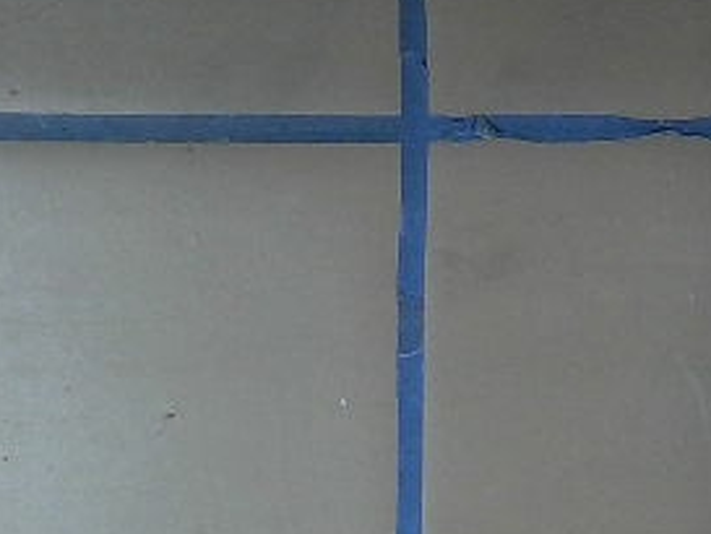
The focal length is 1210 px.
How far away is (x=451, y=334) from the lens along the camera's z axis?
46.3 cm

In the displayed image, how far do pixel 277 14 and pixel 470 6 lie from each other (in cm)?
6.9

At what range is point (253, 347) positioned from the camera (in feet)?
1.530

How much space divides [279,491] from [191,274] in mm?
91

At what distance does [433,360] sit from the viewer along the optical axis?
0.464 m

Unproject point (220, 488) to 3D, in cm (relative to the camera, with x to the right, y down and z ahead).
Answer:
(-5.3, 8.7, 47.4)

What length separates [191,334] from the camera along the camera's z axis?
1.530 ft

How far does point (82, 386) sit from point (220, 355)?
2.17 inches

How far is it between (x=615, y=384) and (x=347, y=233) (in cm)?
11.8

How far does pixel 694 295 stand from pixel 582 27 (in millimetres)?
108

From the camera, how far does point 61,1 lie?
0.453 meters

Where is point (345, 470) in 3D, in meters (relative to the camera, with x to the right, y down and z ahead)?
(-0.004, 0.080, 0.471)

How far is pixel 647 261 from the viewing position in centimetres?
45.6

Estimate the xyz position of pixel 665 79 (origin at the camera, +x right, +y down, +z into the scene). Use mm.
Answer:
(113, -68, 448)

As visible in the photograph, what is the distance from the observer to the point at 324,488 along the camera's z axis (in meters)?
0.472

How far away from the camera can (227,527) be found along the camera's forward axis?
1.560 feet

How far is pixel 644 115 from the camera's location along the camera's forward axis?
17.71 inches

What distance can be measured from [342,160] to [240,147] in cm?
3.8
